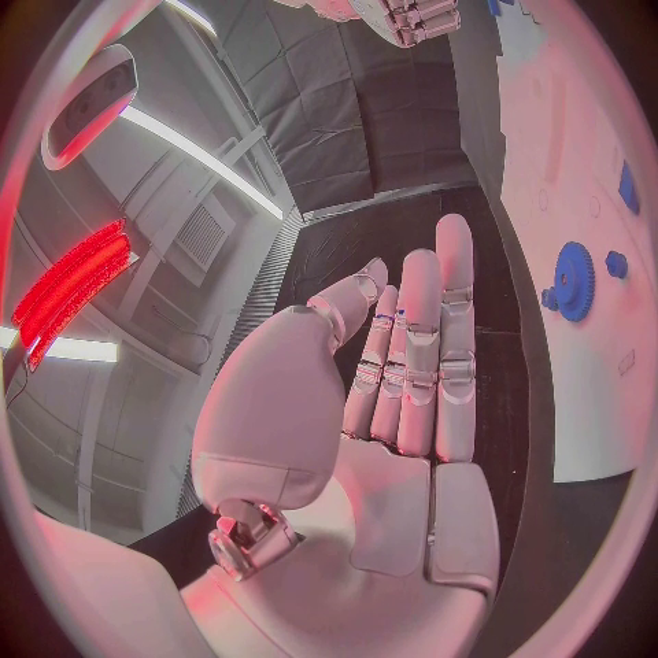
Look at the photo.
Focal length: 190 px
Prompt: i need the depth for the spot at pixel <424, 202>
A rough figure will do. Answer in a sentence.
Response: The depth is 93 centimeters.

Prompt: i need the depth for the spot at pixel <307, 274>
A rough figure will do. Answer in a sentence.
Response: The depth is 113 centimeters.

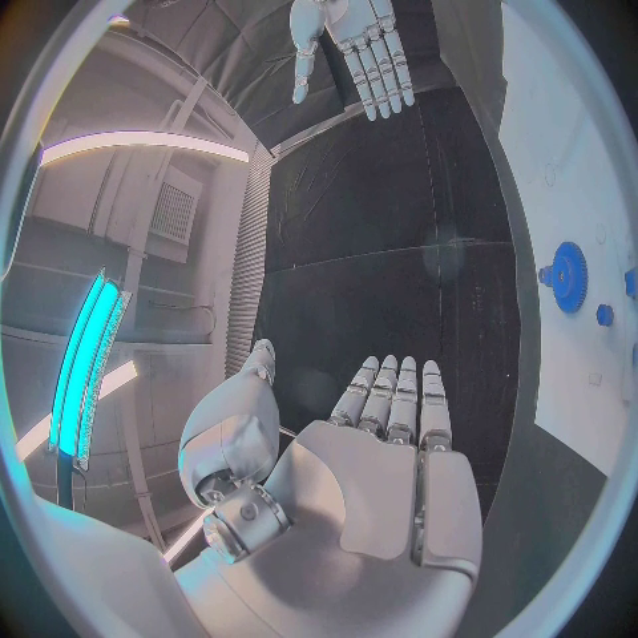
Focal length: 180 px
Prompt: i need the depth for the spot at pixel <282, 149>
A rough figure will do. Answer in a sentence.
Response: The depth is 112 centimeters.

Prompt: i need the depth for the spot at pixel <298, 251>
A rough figure will do. Answer in a sentence.
Response: The depth is 96 centimeters.

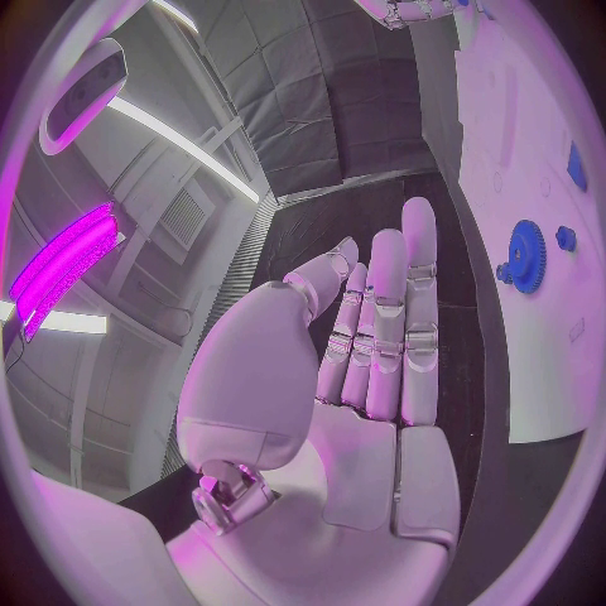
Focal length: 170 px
Prompt: i need the depth for the spot at pixel <251, 197>
A rough figure will do. Answer in a sentence.
Response: The depth is 170 centimeters.

Prompt: i need the depth for the spot at pixel <361, 243>
A rough figure will do. Answer in a sentence.
Response: The depth is 88 centimeters.

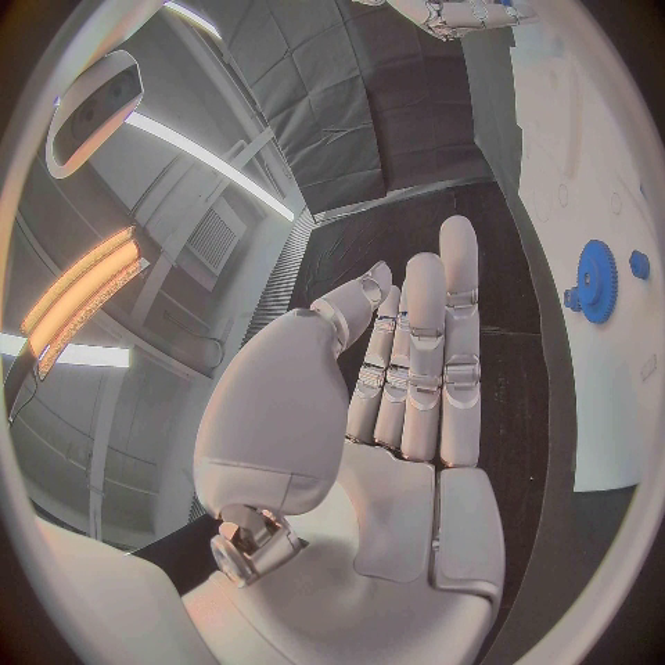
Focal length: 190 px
Prompt: i need the depth for the spot at pixel <488, 385>
A rough figure will do. Answer in a sentence.
Response: The depth is 54 centimeters.

Prompt: i need the depth for the spot at pixel <261, 178>
A rough figure will do. Answer in a sentence.
Response: The depth is 205 centimeters.

